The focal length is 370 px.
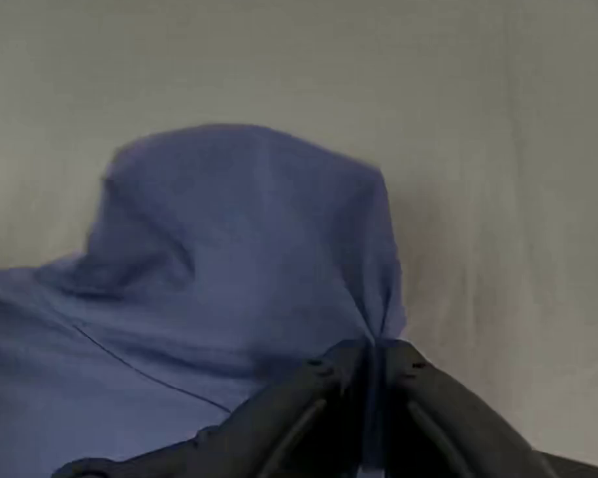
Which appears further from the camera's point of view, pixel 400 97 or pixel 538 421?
pixel 400 97

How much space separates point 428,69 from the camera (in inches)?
9.56

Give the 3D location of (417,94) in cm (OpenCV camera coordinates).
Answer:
(8.0, -9.9, 23.2)

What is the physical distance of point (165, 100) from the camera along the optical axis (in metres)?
0.26

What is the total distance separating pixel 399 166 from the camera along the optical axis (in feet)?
0.68

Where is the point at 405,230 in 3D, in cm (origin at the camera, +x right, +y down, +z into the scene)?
(5.5, -0.4, 18.8)

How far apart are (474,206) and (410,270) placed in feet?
0.18

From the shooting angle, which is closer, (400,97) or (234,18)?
(400,97)

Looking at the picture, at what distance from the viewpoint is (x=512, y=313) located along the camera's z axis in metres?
0.16

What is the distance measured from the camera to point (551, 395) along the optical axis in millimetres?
139

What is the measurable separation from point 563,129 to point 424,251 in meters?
0.14

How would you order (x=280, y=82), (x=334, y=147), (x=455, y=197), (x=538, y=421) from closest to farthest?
1. (x=538, y=421)
2. (x=455, y=197)
3. (x=334, y=147)
4. (x=280, y=82)

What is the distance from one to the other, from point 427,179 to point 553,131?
0.345ft

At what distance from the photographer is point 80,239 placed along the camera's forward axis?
0.689ft

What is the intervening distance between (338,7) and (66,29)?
334 mm

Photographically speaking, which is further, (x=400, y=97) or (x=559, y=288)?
(x=400, y=97)

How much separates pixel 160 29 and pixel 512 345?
38.5 cm

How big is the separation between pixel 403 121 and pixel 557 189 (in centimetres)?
10.8

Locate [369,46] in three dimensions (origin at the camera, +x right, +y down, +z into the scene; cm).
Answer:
(5.2, -15.1, 26.2)

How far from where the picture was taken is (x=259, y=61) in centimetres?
26.7

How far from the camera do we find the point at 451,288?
0.17 meters

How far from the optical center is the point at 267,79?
0.835 feet

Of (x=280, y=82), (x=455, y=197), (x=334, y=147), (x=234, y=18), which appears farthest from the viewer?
(x=234, y=18)
